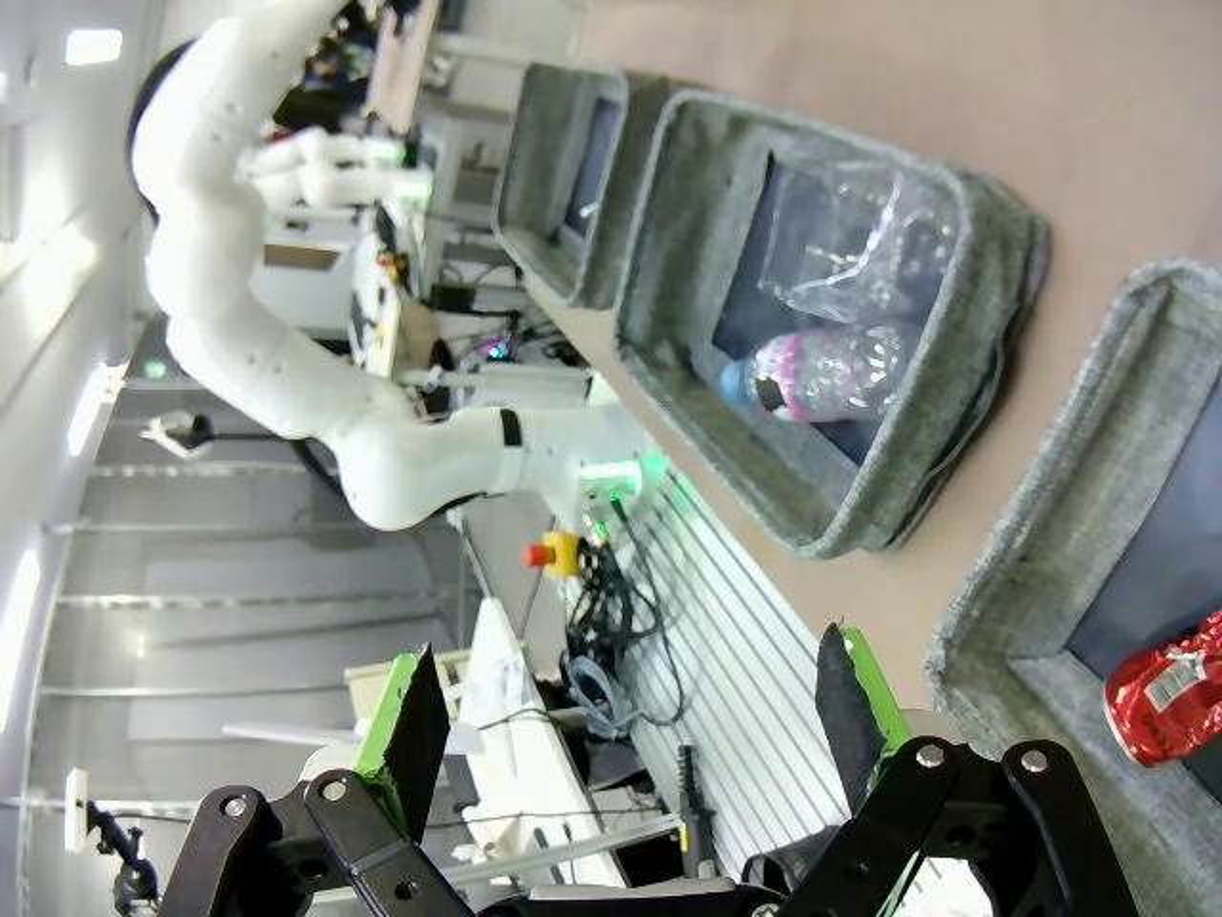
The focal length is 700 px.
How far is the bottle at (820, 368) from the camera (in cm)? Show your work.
True size ≈ 5.5 cm
Opposite edges: (819, 329), (822, 421)
Size in pixels = sqrt((822 - 819)^2 + (421 - 329)^2) = 92 px
Distance = focal length * true size / size in pixels = 700 * 5.5 / 92 = 41.8 cm
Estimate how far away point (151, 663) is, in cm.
278.1
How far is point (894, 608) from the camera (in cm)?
40.4
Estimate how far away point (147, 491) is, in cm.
348.7
